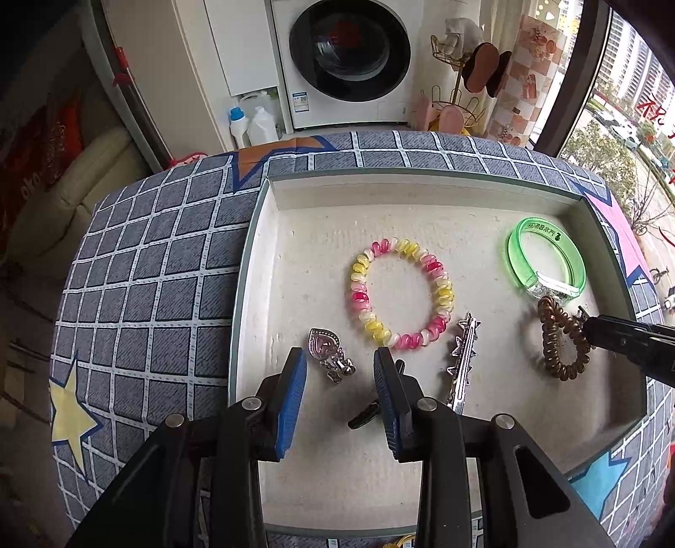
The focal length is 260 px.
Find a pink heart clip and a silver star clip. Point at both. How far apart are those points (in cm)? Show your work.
Pink heart clip: pixel (329, 353), depth ≈ 14.1 cm
Silver star clip: pixel (463, 361), depth ≈ 13.2 cm
Offset in the image plane ≈ 7.6 cm
Depth offset = 14.1 - 13.2 = 0.9 cm
Straight-line distance = √(offset in the image plane² + depth offset²) = √(7.6² + 0.9²) = 7.7 cm
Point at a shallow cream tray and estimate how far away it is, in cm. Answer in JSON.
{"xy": [269, 261], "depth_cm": 16.9}
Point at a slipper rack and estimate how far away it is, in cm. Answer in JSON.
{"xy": [455, 99], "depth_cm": 89.5}
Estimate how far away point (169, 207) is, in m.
0.212
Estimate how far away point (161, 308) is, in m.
0.166
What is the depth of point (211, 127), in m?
0.766
